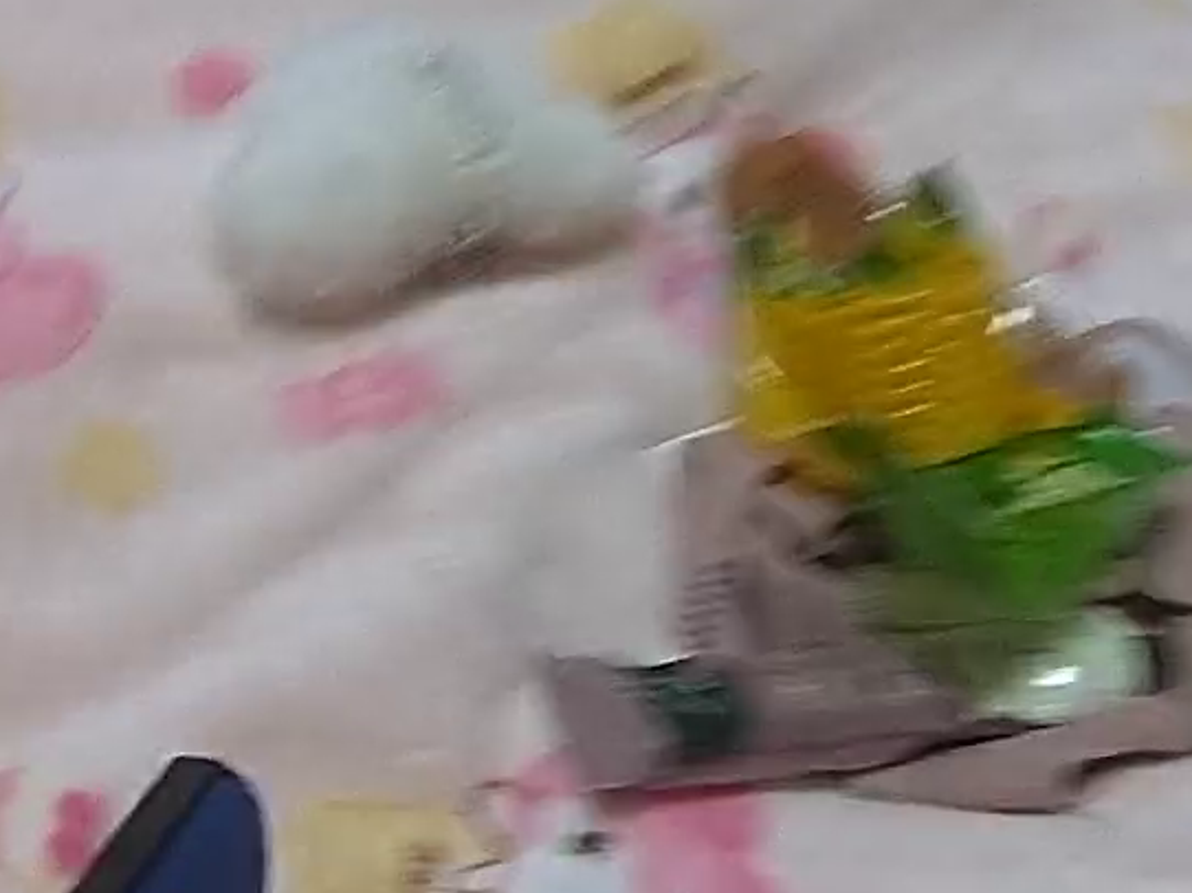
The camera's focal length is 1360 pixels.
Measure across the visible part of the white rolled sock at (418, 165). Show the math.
True span ≈ 5.6 cm
Edges: (379, 29), (453, 283)
Span in pixels = √((453 − 379)² + (283 − 29)²) = 265 px
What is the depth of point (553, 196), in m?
0.288
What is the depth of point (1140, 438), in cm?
30.9
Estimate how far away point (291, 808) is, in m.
0.214
